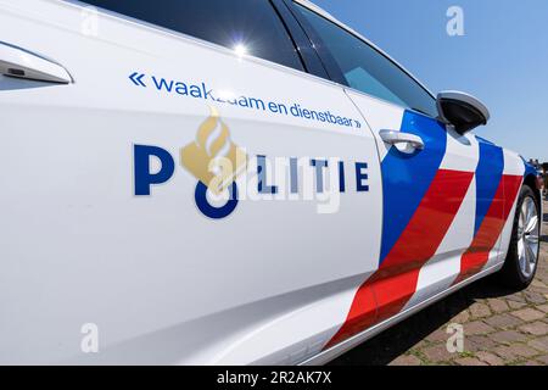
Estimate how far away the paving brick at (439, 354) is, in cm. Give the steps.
Opposite edges: (425, 355), (458, 355)
Actual span ≈ 14.3 cm
Apparent span = 458 - 425 = 33 px
Focal length ≈ 360 px
Distance from the camera = focal length * actual span / apparent span = 360 * 14.3 / 33 = 156.0 cm
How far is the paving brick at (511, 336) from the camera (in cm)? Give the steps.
Opposite edges: (491, 339), (526, 336)
Actual span ≈ 17.5 cm
Apparent span = sqrt((526 - 491)^2 + (339 - 336)^2) = 35 px
Distance from the camera = focal length * actual span / apparent span = 360 * 17.5 / 35 = 180.0 cm
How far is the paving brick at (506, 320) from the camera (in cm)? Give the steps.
Opposite edges: (485, 322), (521, 320)
Actual span ≈ 19.9 cm
Apparent span = sqrt((521 - 485)^2 + (322 - 320)^2) = 36 px
Distance from the camera = focal length * actual span / apparent span = 360 * 19.9 / 36 = 199.0 cm
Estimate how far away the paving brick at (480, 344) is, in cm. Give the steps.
Opposite edges: (464, 347), (499, 341)
Actual span ≈ 16.7 cm
Apparent span = sqrt((499 - 464)^2 + (347 - 341)^2) = 36 px
Distance from the camera = focal length * actual span / apparent span = 360 * 16.7 / 36 = 167.0 cm
